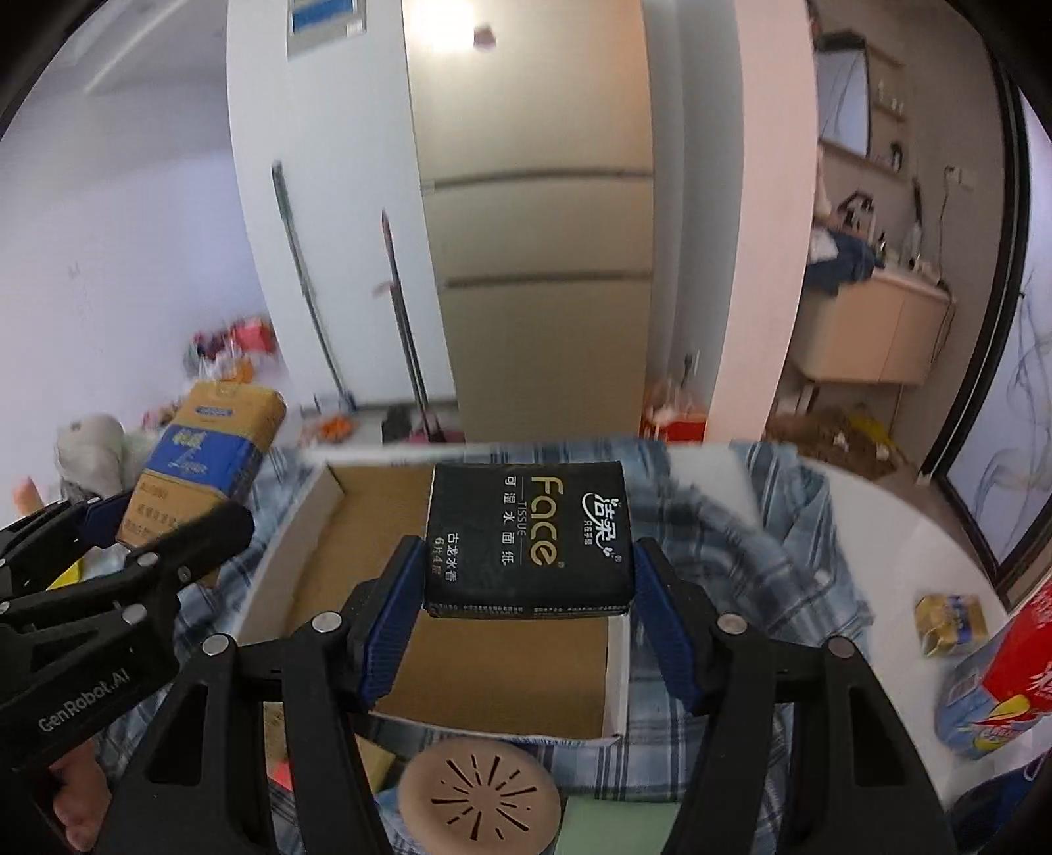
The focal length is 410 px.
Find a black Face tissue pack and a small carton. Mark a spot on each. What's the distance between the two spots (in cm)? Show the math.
Black Face tissue pack: pixel (520, 538), depth ≈ 11.3 cm
Small carton: pixel (210, 452), depth ≈ 11.8 cm
Offset across the image ≈ 12.0 cm
Depth offset = 11.8 − 11.3 = 0.5 cm
Total distance = √(offset across the image² + depth offset²) = √(12.0² + 0.5²) = 12.0 cm
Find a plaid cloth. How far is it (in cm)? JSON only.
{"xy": [783, 574], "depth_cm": 20.5}
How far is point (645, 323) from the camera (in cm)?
94.4
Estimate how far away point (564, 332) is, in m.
0.97
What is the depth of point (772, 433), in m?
1.47
